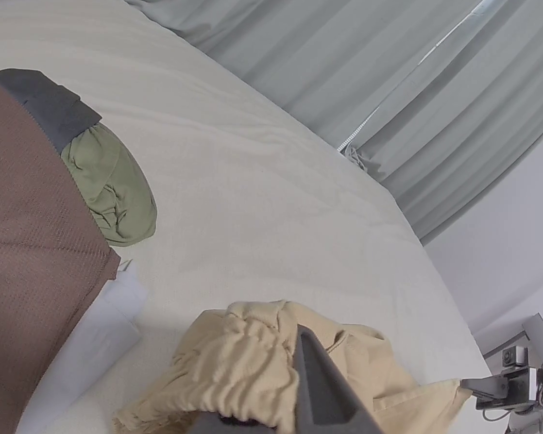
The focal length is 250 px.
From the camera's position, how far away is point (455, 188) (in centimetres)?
162.5

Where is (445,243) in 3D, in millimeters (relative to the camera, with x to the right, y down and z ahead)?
(1514, 253, 1922)

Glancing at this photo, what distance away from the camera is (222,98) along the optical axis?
68.6 centimetres

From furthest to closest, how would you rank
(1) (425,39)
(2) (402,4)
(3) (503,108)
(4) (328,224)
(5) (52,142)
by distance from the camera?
1. (3) (503,108)
2. (1) (425,39)
3. (2) (402,4)
4. (4) (328,224)
5. (5) (52,142)

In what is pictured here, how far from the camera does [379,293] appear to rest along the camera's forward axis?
0.528 meters

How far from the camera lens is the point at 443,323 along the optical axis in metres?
0.693

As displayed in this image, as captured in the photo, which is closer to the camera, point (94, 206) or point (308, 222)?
point (94, 206)

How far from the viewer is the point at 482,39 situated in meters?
0.884

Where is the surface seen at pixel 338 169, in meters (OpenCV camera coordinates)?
(0.286, -0.203, 1.045)

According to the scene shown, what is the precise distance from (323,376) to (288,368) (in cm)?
1.0

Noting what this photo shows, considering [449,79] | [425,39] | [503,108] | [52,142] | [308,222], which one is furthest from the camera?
[503,108]

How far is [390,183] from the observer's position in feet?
5.293

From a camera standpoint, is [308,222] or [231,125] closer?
[308,222]

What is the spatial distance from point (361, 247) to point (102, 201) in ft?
1.923

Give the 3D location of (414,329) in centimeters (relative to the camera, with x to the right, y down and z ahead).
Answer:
(33.4, 27.2, 52.2)

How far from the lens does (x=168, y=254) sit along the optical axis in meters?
0.268

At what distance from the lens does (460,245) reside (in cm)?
182.4

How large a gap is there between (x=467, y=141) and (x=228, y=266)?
6.073 feet

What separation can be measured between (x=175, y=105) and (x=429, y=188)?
1.753 m

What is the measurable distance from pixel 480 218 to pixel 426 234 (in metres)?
0.488

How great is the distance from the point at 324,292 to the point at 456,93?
1425 millimetres

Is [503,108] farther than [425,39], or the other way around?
[503,108]

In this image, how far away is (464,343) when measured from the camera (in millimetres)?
717
